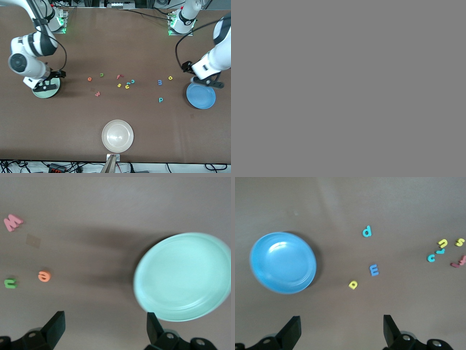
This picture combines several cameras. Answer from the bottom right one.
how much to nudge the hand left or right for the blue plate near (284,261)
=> Left 20.7 cm.
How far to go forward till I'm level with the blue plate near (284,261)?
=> About 28.9 cm.
